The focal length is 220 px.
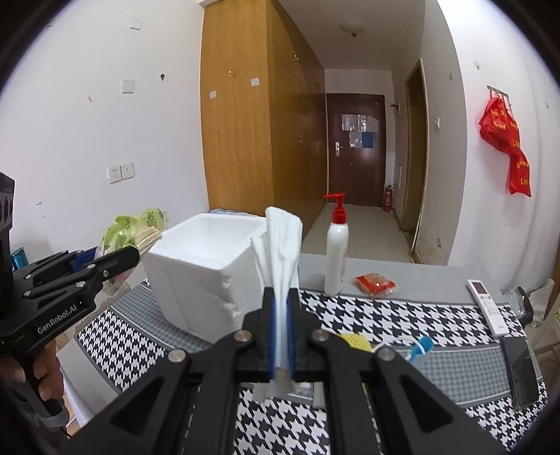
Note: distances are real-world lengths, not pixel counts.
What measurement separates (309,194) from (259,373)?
2590 mm

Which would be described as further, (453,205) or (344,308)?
(453,205)

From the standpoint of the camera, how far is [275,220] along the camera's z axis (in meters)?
0.154

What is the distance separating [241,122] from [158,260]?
138.2cm

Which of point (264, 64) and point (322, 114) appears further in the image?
point (322, 114)

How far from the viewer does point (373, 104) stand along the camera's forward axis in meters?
2.898

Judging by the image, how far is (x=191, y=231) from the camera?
38.8 cm

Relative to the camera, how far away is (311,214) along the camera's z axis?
8.929ft

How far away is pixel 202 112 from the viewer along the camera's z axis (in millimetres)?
1403

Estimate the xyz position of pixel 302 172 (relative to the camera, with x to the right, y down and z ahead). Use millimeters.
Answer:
(233, -689, 2151)

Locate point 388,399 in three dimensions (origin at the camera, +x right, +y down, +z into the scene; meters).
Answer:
(0.034, 0.050, 0.046)

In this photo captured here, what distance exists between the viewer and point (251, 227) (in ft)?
1.243

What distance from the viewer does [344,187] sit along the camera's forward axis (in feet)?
12.117

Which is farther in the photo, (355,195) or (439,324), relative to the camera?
(355,195)

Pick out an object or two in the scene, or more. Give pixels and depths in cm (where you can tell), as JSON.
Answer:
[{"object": "folded white cloth", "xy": [282, 252], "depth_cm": 13.5}, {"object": "foam box", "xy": [196, 273], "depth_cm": 24.2}, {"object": "phone", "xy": [522, 371]}, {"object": "white pump bottle", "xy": [336, 256], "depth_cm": 37.8}, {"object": "remote", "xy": [488, 306]}, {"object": "red snack packet", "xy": [375, 284], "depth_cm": 40.2}]

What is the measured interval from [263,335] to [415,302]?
0.410 meters

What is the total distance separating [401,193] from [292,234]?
307.1 cm

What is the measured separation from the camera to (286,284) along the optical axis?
4.62 inches
